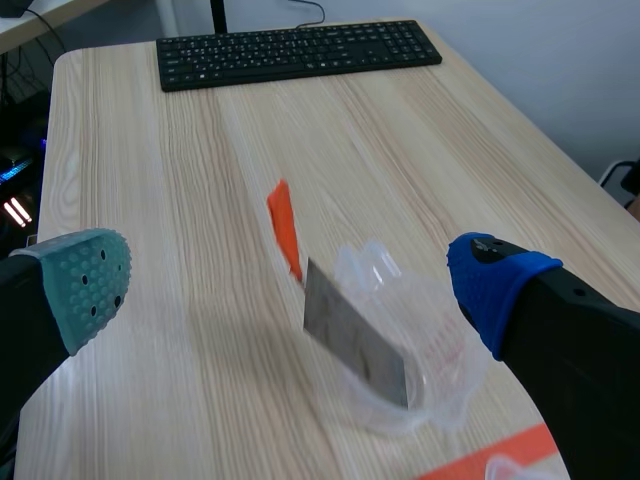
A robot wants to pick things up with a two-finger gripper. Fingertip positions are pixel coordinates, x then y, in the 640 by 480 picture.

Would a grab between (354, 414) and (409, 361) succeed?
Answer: No

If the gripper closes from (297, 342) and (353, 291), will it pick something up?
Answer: Yes

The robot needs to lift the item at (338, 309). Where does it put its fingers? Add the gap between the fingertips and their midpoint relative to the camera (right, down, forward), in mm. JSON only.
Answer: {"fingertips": [[300, 335], [376, 313]], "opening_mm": 59, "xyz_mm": [10, 63, 287]}

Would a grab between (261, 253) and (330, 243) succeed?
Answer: No

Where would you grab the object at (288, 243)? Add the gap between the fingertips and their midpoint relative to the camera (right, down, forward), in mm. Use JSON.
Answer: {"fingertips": [[252, 233], [313, 221]], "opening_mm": 62, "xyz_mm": [-43, -11, 392]}

